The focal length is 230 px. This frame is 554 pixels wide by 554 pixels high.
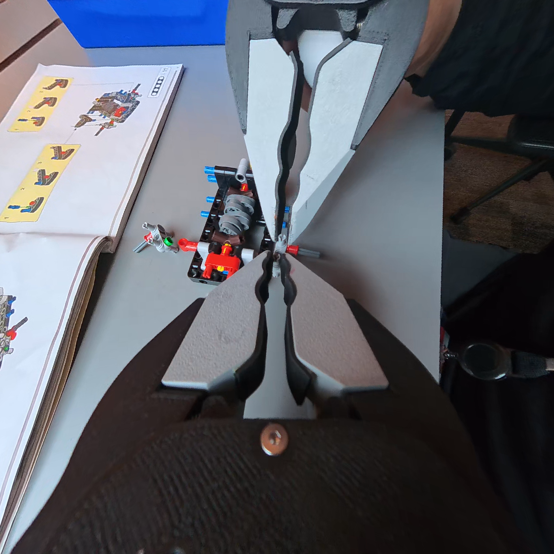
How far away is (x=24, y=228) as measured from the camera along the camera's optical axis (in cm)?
20.4

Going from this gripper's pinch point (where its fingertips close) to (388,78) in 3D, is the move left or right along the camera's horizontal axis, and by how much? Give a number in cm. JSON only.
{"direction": "right", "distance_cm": 5.0}

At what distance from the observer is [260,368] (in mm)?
76

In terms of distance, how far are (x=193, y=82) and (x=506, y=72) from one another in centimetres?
31.6

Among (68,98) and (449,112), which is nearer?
(68,98)

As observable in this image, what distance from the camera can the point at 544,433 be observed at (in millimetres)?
143

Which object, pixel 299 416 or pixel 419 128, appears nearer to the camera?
pixel 299 416

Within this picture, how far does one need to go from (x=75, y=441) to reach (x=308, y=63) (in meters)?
0.258

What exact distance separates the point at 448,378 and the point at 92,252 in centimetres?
32.4

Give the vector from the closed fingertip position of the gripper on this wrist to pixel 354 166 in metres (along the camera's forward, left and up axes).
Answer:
(0.064, -0.073, 0.088)

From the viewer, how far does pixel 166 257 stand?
191 millimetres

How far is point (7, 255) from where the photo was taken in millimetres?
182

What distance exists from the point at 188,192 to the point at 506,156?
1.510 metres

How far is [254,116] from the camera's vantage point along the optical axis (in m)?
0.126

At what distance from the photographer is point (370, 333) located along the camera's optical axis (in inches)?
3.14

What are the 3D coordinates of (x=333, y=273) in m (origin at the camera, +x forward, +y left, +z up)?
(0.176, -0.043, 0.003)

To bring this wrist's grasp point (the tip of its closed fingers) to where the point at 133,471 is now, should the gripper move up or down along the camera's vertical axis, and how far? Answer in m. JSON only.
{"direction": "down", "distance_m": 0.053}

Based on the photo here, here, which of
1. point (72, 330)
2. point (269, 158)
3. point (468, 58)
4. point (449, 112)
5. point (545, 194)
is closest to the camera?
point (269, 158)

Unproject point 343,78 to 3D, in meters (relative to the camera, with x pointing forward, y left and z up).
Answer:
(0.108, -0.031, 0.092)

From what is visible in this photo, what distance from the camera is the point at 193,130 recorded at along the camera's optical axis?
9.89 inches

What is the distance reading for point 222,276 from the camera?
165mm

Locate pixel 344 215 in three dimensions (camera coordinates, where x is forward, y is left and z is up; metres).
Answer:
(0.196, -0.057, 0.052)

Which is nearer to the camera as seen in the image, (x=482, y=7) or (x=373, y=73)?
(x=373, y=73)

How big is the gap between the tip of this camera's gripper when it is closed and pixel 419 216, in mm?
129

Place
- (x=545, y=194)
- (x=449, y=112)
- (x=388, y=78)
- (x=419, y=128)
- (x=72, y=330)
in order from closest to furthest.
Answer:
(x=388, y=78)
(x=72, y=330)
(x=419, y=128)
(x=545, y=194)
(x=449, y=112)

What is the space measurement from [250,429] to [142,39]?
0.485 metres

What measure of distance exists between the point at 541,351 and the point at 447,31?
23.8 cm
